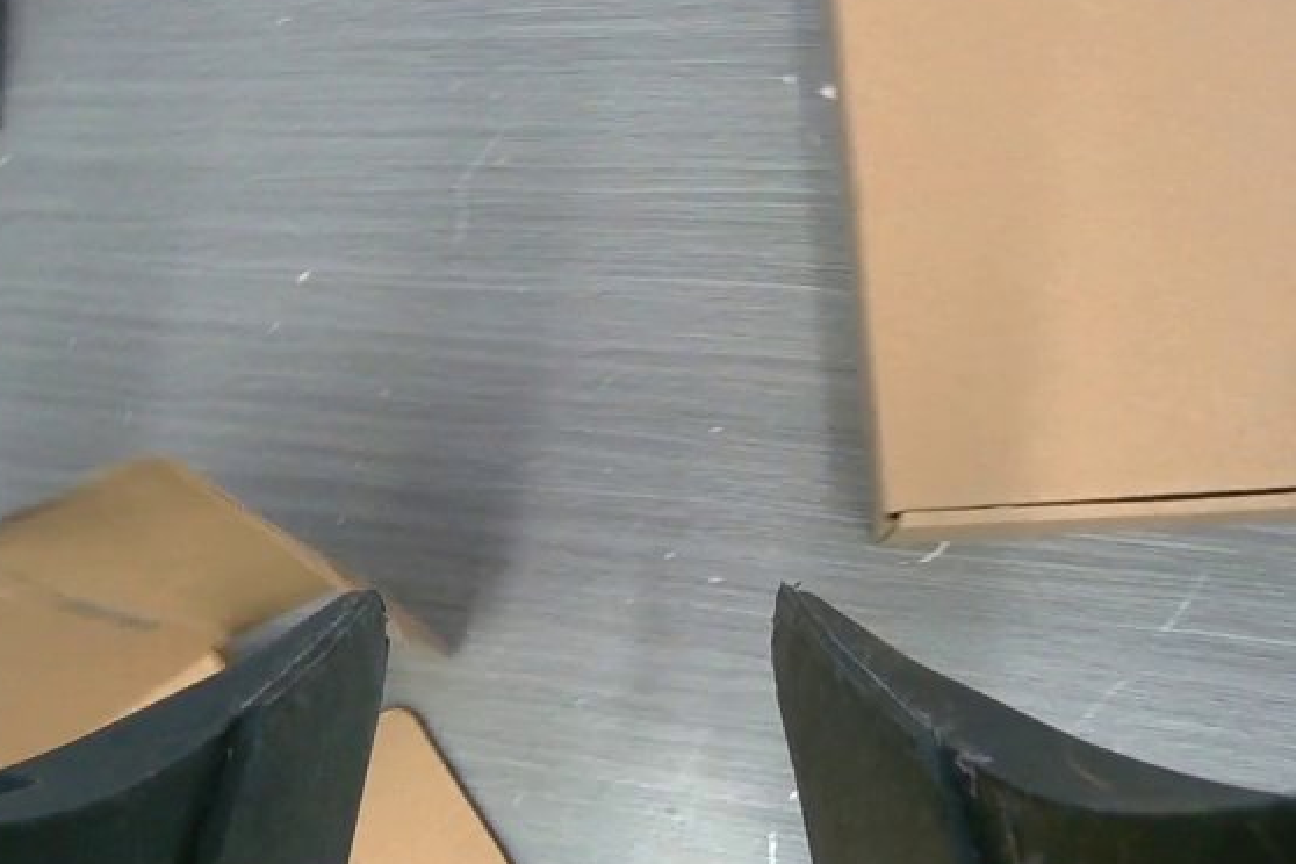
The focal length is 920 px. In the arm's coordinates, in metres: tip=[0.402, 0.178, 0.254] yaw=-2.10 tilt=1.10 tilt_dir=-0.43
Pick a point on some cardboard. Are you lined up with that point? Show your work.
Cardboard: at (1095, 114)
Spot straight below the gripper: (689, 663)
Error right in the picture ≈ 0.155 m
Error up in the picture ≈ 0.188 m
Picture right, in the arm's axes = (cos(yaw), sin(yaw)) = (cos(-2.10), sin(-2.10)) = (-0.505, -0.863)
Picture up, in the arm's axes = (-sin(yaw), cos(yaw)) = (0.863, -0.505)
Move = error right × picture right + error up × picture up = 0.155 × (-0.505, -0.863) + 0.188 × (0.863, -0.505) = (0.084, -0.229) m
New position = tip + move = (0.402, 0.178) + (0.084, -0.229) = (0.486, -0.051) m
Distance to move = √(0.084² + (-0.229)²) = 0.244 m
Lined up (within 0.02 m)? 0.244 ≥ 0.02, so no
